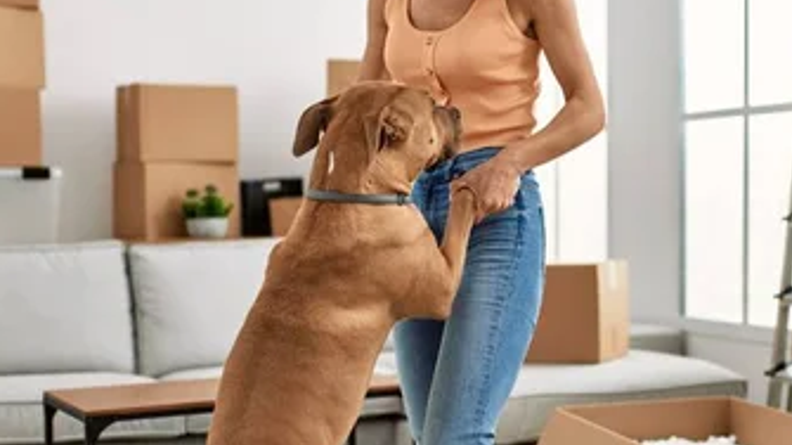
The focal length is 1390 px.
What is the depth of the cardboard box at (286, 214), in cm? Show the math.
Opposite edges: (281, 197), (281, 238)
Physical size ≈ 15.5 cm
Size in pixels = 238 - 197 = 41 px
Depth = focal length * physical size / size in pixels = 1390 * 15.5 / 41 = 525.5 cm
